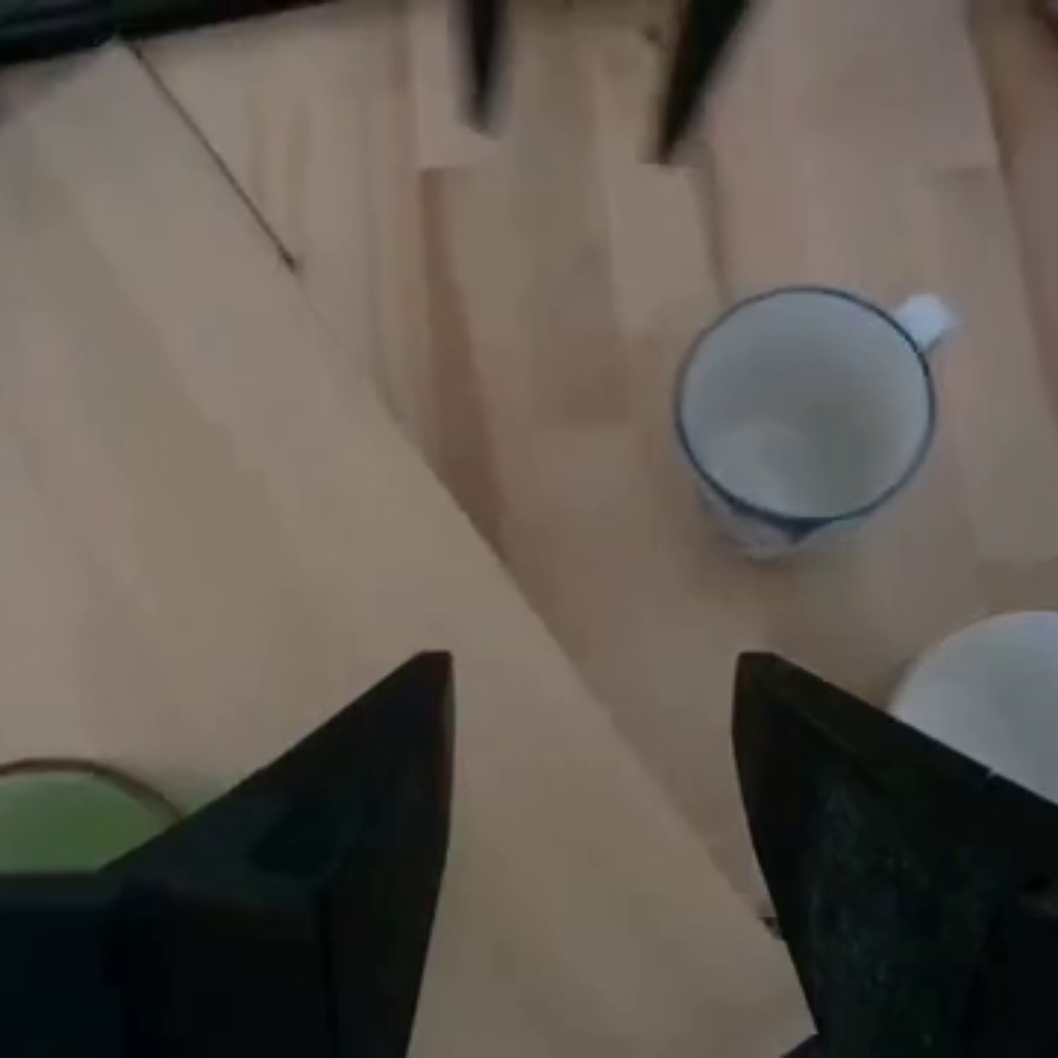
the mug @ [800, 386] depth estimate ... 12.8 in.
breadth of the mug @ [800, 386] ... 3.3 in.
